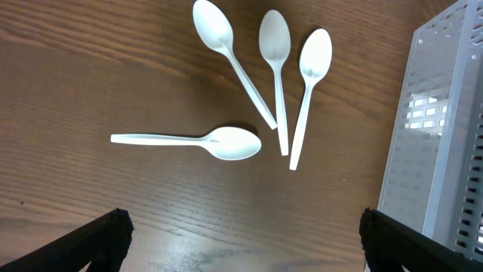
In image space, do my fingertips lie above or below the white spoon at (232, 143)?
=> below
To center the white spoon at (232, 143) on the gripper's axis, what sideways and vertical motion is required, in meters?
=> left 0.013, down 0.060
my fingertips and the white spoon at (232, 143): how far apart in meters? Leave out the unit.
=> 0.188
